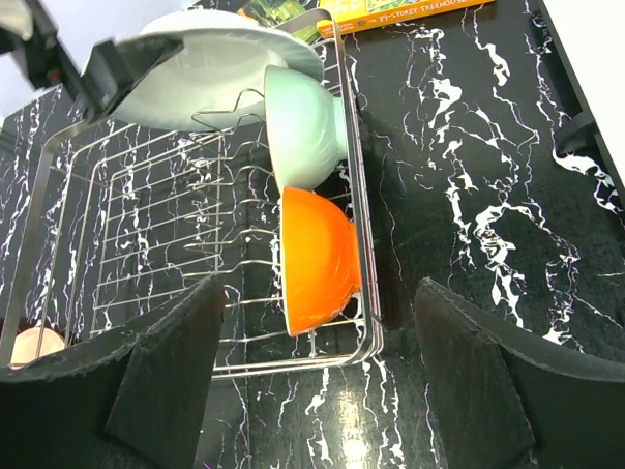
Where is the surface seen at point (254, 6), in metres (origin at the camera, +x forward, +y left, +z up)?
(0.571, 0.083, 0.322)

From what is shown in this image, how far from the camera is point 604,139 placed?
298 mm

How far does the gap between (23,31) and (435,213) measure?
31.4cm

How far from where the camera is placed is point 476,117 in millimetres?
379

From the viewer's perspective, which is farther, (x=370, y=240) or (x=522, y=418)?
(x=370, y=240)

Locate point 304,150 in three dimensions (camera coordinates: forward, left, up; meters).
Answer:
(0.321, 0.006, 0.066)

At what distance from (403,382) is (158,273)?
0.326 m

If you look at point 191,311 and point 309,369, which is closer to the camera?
point 191,311

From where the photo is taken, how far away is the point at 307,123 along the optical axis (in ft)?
1.044

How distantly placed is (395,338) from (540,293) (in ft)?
0.398

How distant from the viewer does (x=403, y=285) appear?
0.363 meters

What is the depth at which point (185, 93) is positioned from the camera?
15.57 inches

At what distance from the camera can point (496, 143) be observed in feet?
1.192

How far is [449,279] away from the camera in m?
0.345

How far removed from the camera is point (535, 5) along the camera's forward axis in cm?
38.7

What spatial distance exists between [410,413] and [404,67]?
1.129ft

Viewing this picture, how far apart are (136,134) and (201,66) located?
0.306m

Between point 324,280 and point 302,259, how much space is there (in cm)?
2.3

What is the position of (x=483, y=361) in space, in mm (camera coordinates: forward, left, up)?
(85, -36, -27)

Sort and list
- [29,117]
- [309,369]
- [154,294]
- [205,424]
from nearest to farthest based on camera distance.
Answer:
1. [309,369]
2. [205,424]
3. [154,294]
4. [29,117]

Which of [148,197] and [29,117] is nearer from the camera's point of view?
[148,197]

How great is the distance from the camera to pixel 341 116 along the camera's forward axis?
0.335 metres

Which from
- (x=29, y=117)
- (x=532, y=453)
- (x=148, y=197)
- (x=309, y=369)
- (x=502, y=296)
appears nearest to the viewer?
(x=532, y=453)
